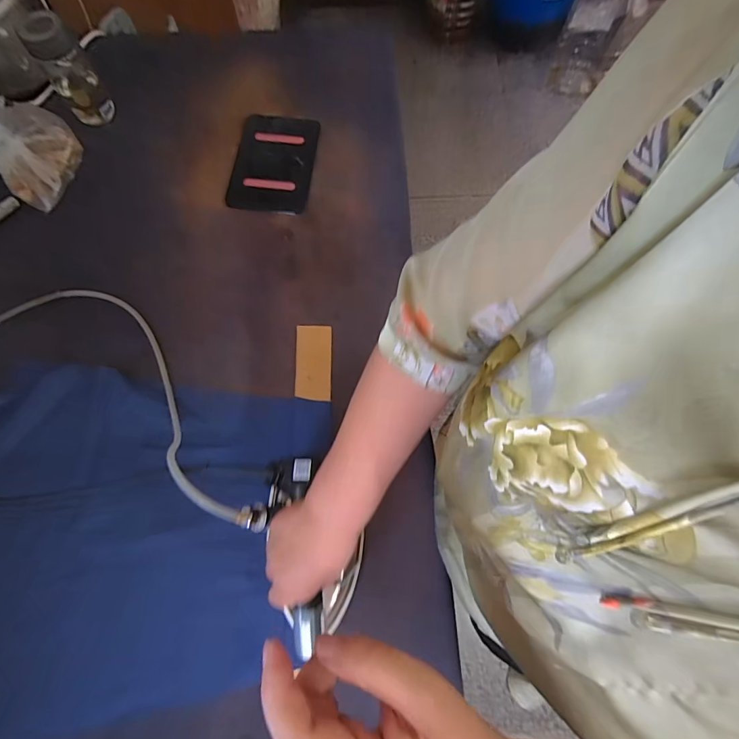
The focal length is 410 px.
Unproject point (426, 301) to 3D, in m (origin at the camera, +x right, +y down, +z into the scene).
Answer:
(0.048, -0.057, 0.346)

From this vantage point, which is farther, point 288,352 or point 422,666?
point 288,352

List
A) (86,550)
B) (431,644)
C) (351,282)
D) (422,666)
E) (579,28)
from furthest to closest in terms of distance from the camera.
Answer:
(579,28) → (351,282) → (86,550) → (431,644) → (422,666)

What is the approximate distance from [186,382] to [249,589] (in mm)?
312

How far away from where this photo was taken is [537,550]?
0.238m

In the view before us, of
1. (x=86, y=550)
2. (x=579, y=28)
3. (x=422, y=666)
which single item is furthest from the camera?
(x=579, y=28)

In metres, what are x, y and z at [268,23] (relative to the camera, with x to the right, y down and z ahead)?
(-0.419, -1.422, 1.706)

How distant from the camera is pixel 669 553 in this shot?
6.98 inches

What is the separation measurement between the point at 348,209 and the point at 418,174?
1.123 m

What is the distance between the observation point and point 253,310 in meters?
0.650

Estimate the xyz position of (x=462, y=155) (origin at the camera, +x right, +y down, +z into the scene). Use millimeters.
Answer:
(397, -922, 1800)

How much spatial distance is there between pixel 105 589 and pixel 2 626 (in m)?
0.121

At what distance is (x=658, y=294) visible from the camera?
0.173 metres

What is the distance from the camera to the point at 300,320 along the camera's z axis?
651mm

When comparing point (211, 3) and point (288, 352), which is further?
point (211, 3)

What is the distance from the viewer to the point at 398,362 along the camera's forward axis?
0.357 meters

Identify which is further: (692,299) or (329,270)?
(329,270)

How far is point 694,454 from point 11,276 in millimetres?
983

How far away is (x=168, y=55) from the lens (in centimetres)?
88.5

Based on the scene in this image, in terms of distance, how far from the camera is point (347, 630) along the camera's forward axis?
479 mm

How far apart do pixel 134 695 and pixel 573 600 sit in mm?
536

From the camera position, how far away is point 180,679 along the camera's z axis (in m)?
0.490

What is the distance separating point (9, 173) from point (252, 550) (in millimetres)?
730
